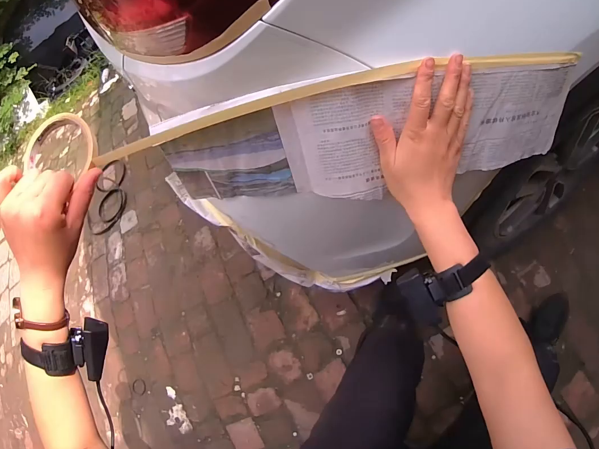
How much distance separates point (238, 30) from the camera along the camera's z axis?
271 mm

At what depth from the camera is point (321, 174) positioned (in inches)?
15.86

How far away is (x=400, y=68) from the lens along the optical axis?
1.019 feet

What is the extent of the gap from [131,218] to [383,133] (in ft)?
5.407

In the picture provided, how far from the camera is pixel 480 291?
0.338 metres

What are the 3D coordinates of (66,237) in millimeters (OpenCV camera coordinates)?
(-219, 18, 276)

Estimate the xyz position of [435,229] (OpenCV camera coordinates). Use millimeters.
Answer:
(146, 8, 359)

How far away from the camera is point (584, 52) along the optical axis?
0.320 metres

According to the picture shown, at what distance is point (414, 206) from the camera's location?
14.69 inches

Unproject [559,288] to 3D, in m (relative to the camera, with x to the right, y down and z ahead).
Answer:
(0.903, 0.253, 0.966)

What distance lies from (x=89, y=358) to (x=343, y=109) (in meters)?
0.393

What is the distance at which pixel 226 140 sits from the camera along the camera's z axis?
38.1 cm

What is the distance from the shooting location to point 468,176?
433 millimetres

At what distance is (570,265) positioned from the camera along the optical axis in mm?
1005

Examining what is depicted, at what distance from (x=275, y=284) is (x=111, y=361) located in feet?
2.895

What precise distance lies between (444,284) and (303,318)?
2.864ft

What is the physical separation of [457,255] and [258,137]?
0.832 feet
